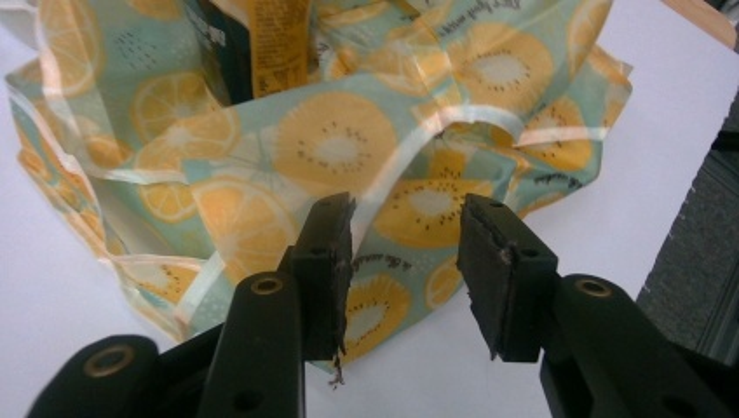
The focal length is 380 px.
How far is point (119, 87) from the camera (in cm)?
17.3
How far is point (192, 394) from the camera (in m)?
0.062
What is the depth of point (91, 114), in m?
0.170
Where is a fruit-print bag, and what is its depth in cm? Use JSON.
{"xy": [462, 100], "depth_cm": 15.2}
